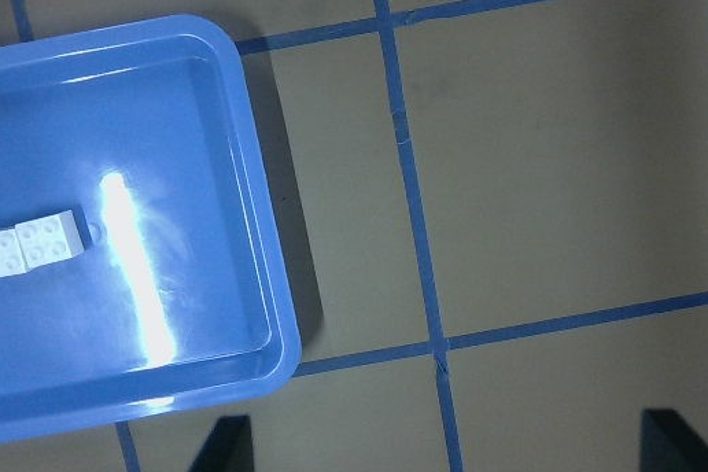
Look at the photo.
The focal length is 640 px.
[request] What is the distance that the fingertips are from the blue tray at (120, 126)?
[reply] 14.6 inches
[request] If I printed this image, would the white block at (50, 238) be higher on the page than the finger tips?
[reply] yes
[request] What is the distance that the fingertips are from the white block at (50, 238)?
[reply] 14.8 inches
